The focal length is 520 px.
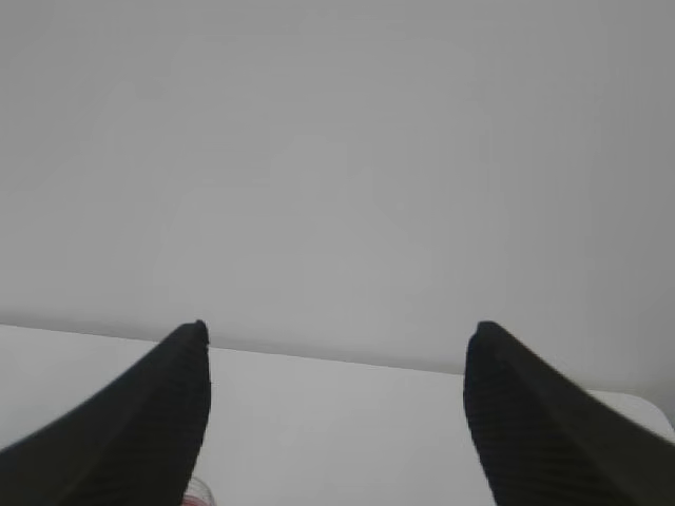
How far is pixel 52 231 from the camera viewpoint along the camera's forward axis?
22.57 inches

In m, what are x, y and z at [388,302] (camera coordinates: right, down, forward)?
(0.053, 0.074, 0.564)

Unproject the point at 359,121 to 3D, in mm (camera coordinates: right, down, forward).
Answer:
(17, -102, 470)

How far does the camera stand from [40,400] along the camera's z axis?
0.517 m

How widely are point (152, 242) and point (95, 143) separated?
0.384 feet

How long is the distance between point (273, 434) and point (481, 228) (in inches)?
11.04

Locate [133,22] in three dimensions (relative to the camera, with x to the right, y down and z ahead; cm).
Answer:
(-17.9, -18.3, 45.2)

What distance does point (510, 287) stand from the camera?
53.7cm

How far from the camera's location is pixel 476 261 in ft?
1.732

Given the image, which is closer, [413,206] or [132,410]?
[132,410]

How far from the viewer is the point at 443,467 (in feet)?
1.507

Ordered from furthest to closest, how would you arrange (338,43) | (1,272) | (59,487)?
(1,272) → (338,43) → (59,487)

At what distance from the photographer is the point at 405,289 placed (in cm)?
55.4

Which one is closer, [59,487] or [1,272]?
[59,487]

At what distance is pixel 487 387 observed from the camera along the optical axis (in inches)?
4.07

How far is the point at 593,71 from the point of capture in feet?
1.401

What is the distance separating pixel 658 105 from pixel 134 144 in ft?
1.551

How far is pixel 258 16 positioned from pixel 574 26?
0.828ft

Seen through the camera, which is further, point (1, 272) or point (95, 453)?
point (1, 272)

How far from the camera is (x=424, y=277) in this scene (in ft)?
1.784

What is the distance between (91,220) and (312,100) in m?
0.282

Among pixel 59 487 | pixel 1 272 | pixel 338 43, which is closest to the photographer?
pixel 59 487

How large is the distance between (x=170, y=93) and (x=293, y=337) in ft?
0.978
